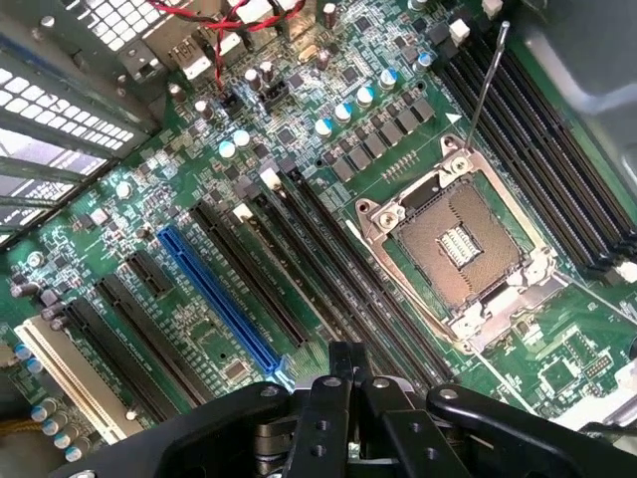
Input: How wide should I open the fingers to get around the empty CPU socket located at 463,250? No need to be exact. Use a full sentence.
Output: The real-world width of the empty CPU socket located at 463,250 is close to 5 cm.
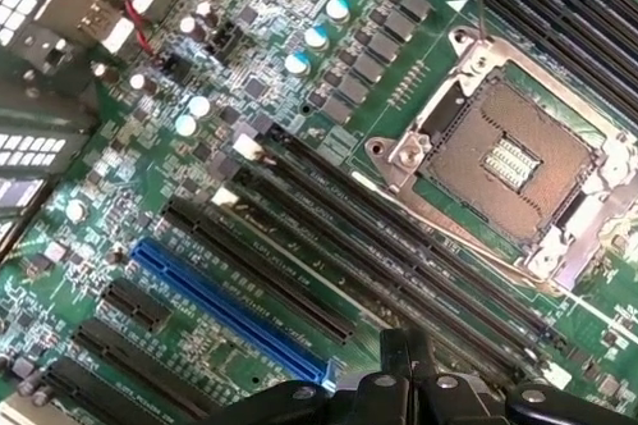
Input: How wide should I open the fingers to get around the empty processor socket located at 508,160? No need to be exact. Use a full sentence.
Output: The real-world width of the empty processor socket located at 508,160 is close to 6 cm.
